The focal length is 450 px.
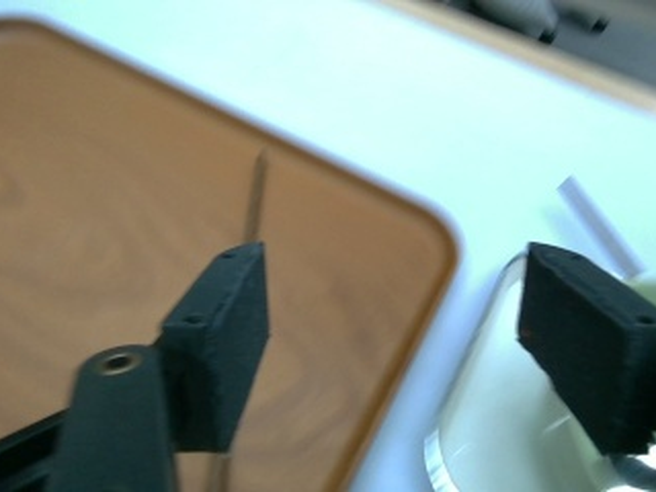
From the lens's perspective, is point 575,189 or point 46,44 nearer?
point 575,189

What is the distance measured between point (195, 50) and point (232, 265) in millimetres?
324

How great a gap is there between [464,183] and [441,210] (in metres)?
0.032

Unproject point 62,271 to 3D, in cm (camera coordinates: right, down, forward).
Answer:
(-13.0, 1.3, 22.6)

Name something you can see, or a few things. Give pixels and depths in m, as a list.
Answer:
- dish [476,431]: 0.195 m
- chopstick [253,199]: 0.266 m

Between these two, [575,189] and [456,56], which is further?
[456,56]

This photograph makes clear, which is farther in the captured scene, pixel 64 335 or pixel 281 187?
pixel 281 187

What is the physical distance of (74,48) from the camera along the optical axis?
337mm

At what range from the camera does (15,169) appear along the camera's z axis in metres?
0.264

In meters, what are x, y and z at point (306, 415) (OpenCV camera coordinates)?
(-0.009, 0.073, 0.193)

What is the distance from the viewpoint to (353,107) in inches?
13.15

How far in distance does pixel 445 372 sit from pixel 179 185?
0.182 m

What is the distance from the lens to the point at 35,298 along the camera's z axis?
21.6cm

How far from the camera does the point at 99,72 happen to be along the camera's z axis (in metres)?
0.326

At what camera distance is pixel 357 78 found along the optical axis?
1.171 ft

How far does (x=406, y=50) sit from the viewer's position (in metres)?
0.393

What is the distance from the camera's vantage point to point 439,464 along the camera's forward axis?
18.0 centimetres

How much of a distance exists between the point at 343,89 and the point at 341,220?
0.138 m
